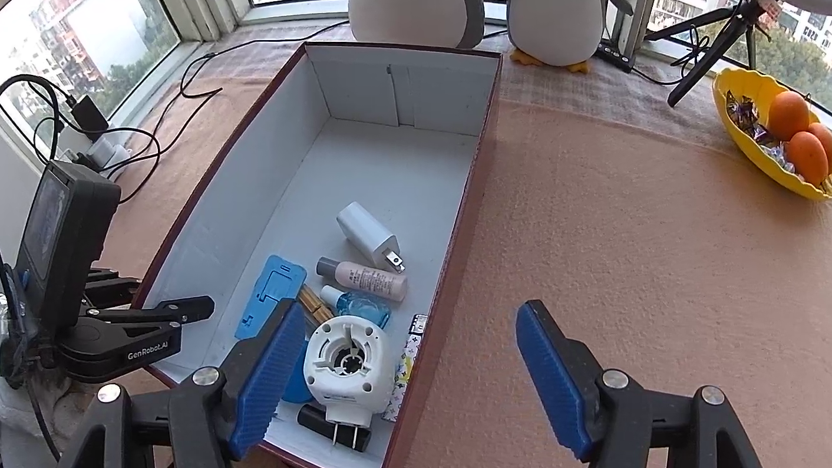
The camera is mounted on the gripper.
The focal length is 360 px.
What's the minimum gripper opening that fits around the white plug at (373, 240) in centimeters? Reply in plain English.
Close to 2.6 centimetres.

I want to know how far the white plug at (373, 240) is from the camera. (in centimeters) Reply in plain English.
That's 26.7 centimetres.

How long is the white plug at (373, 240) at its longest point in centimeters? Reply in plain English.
My estimate is 6.7 centimetres.

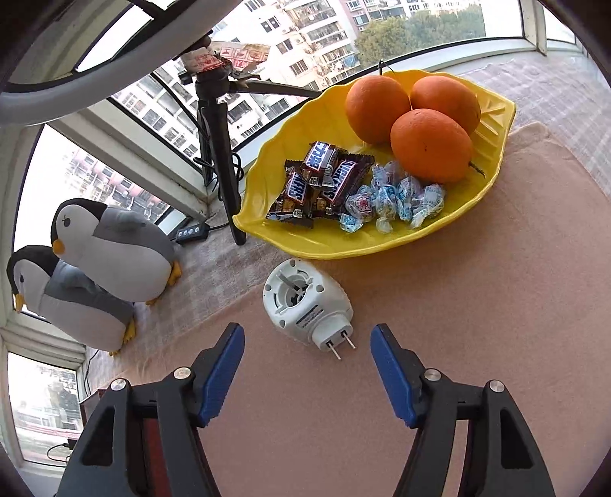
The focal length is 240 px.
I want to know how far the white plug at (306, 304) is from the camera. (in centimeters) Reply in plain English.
That's 15.6 centimetres.

